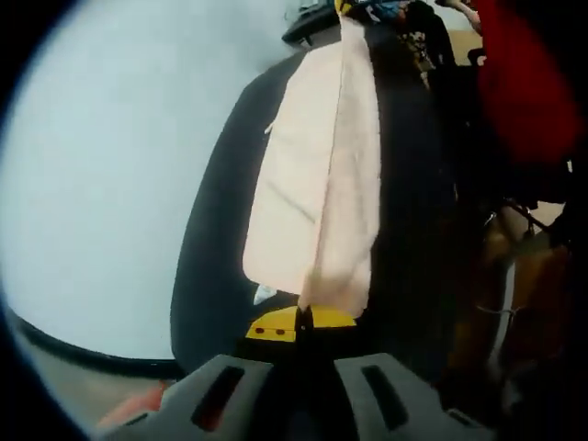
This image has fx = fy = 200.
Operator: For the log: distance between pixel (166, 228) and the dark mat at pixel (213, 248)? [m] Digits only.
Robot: 0.263
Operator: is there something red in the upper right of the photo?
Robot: yes, there's a blurry red thing up there.
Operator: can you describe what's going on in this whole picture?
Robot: a gripper with grey and yellow parts is reaching in from the bottom toward a pale cloth on a dark surface. a big plain white surface fills the left side, and the right side is darker and cluttered, with something red near the top. the view is rounded at the corners like a fisheye lens.
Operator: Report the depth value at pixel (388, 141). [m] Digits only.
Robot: 0.234
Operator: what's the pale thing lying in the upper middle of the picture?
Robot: it looks like a cream or light pink piece of cloth with a fold running down it.
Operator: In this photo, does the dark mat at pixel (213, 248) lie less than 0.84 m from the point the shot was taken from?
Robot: yep
